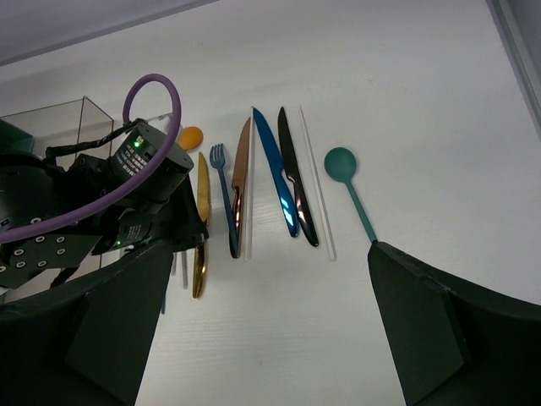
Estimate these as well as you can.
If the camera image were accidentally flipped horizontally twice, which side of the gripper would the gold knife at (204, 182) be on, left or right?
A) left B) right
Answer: A)
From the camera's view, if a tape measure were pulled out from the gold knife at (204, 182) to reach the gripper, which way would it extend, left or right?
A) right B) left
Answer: A)
